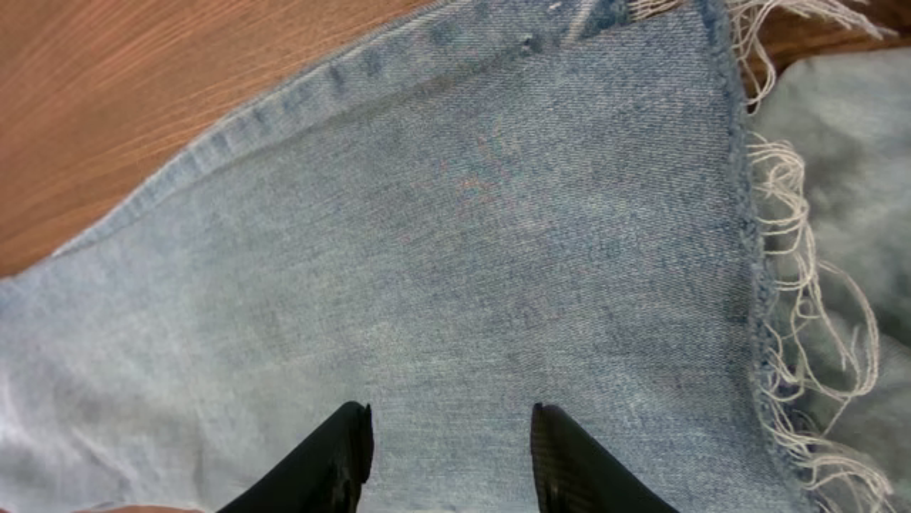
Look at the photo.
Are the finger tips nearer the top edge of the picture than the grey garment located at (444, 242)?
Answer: No.
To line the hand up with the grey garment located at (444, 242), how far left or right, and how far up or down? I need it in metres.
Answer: Correction is 0.002 metres to the left and 0.010 metres up.
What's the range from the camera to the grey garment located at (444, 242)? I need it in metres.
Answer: I'd estimate 0.155 metres.
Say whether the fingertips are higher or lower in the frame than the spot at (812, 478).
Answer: The fingertips are higher in the frame.
